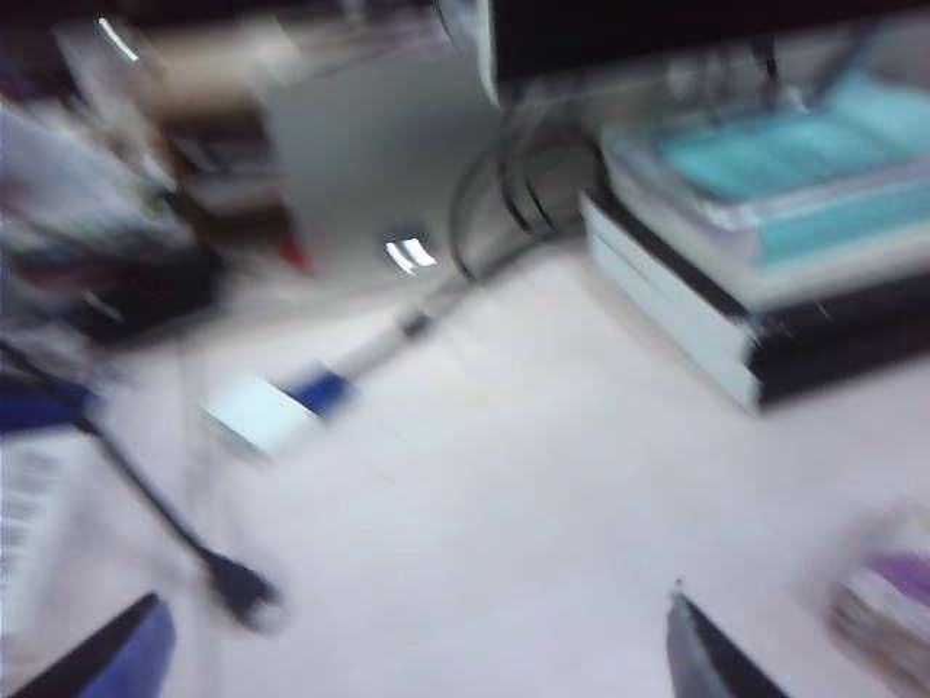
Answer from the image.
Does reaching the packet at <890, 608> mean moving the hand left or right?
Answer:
Right
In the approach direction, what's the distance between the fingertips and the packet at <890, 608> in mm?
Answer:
121 mm
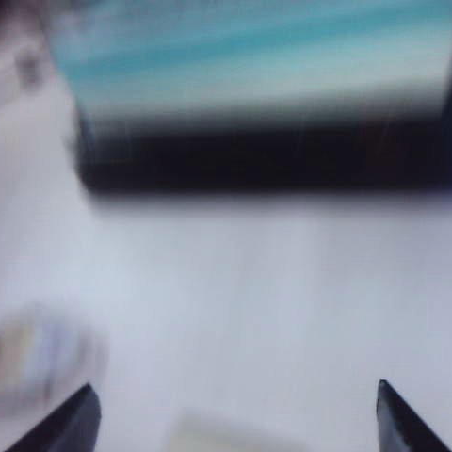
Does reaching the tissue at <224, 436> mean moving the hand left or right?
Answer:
Left
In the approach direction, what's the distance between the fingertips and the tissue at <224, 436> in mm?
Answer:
76 mm
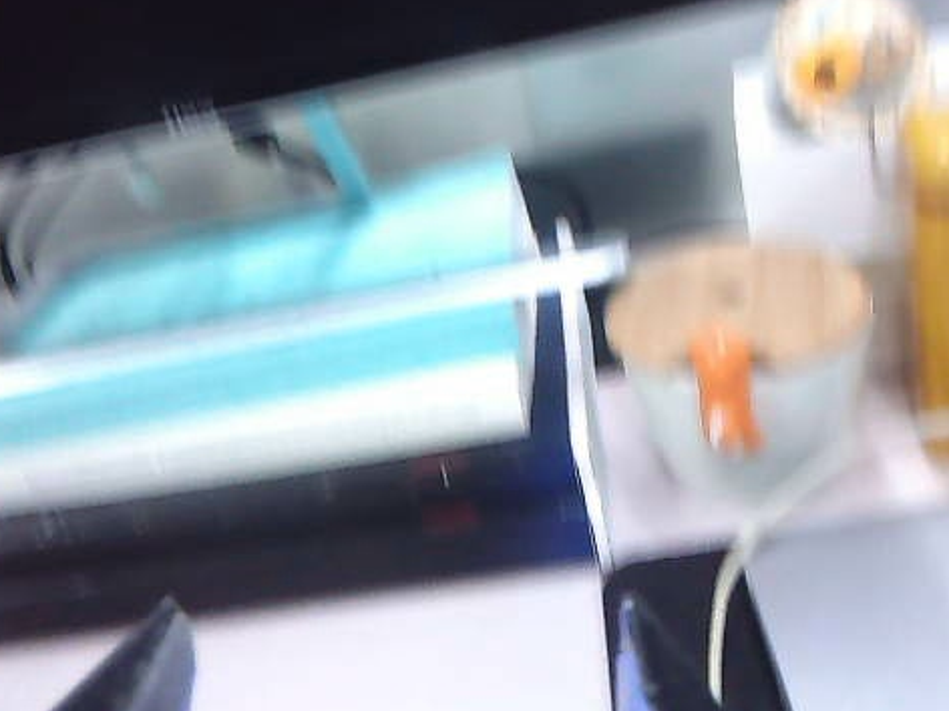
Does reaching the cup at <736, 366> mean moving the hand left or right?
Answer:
Right
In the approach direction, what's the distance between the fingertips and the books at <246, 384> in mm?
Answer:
244 mm
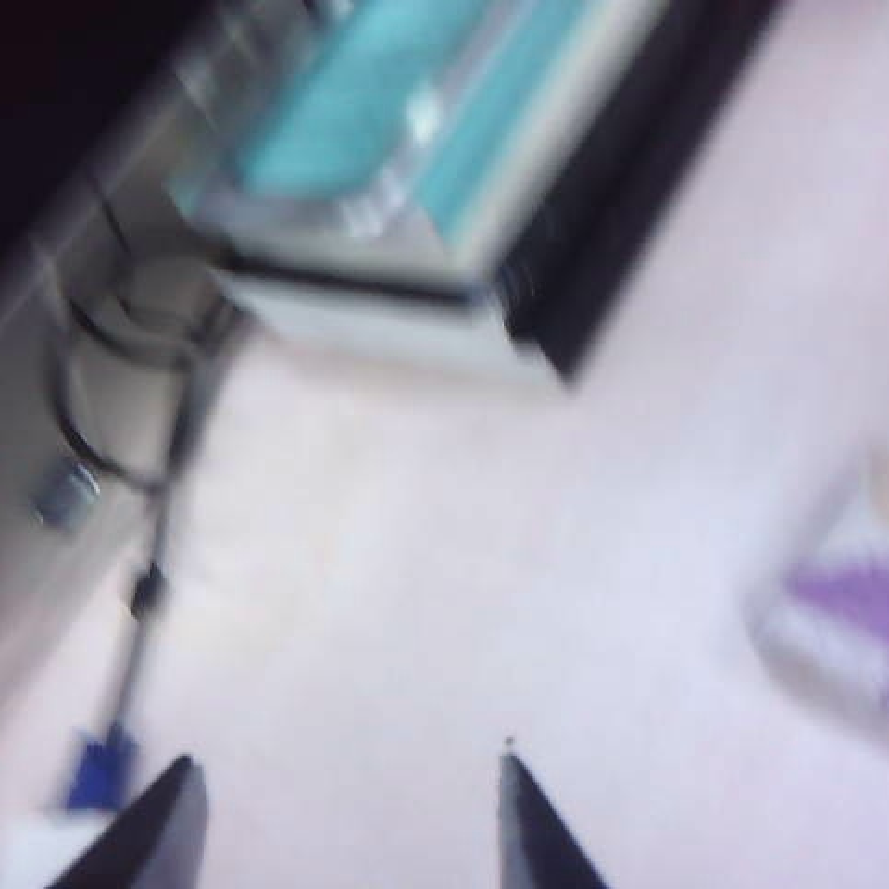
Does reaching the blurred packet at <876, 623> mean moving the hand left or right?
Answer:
Right
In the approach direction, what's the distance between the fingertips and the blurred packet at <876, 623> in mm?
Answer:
120 mm
